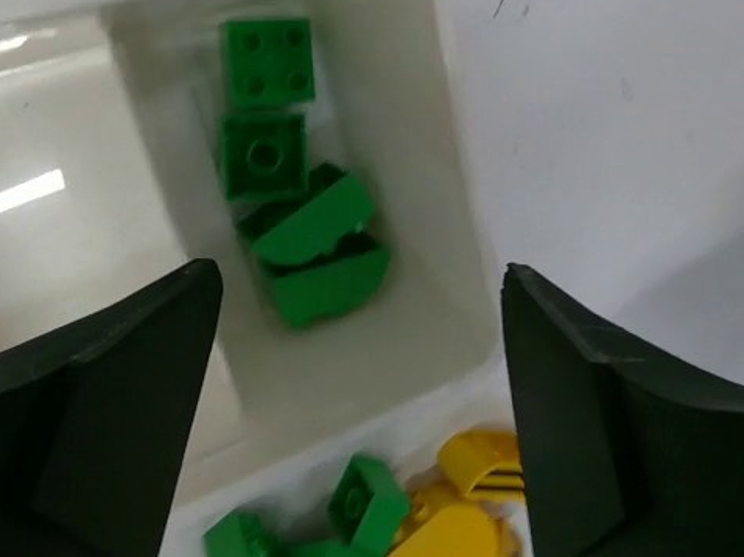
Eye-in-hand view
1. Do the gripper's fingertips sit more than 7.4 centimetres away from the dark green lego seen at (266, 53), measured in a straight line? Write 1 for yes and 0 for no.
1
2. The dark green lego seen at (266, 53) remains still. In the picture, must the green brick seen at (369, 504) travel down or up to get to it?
Up.
